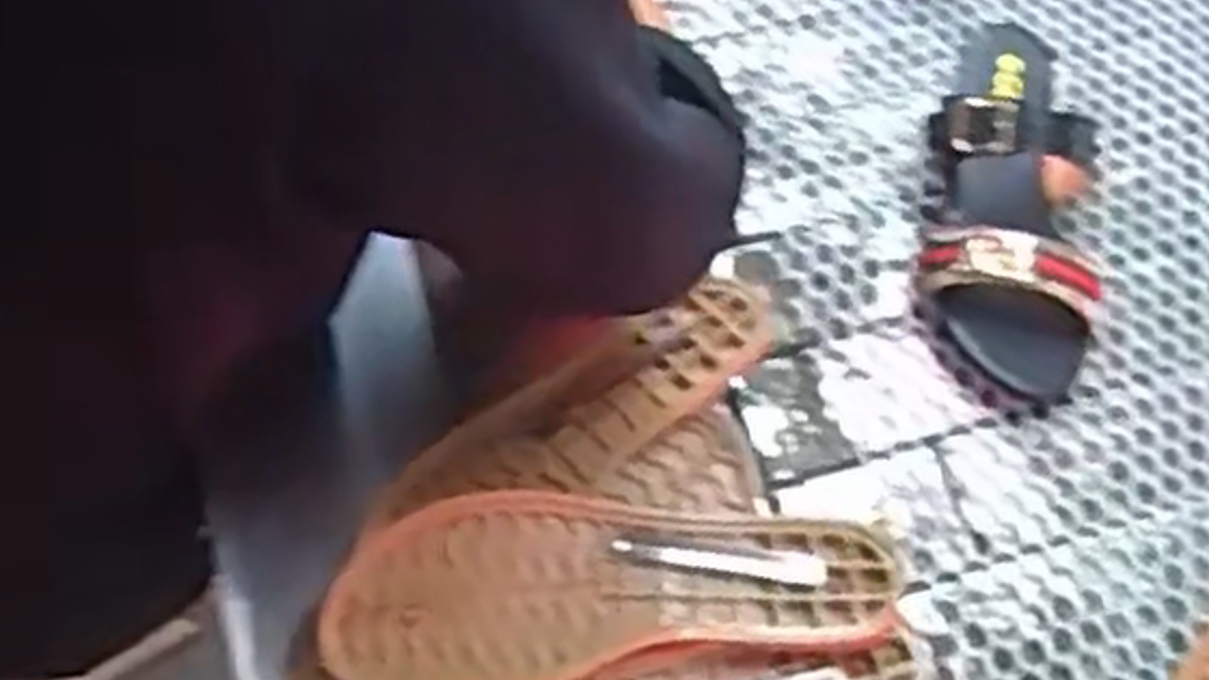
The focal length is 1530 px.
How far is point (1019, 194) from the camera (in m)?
0.758
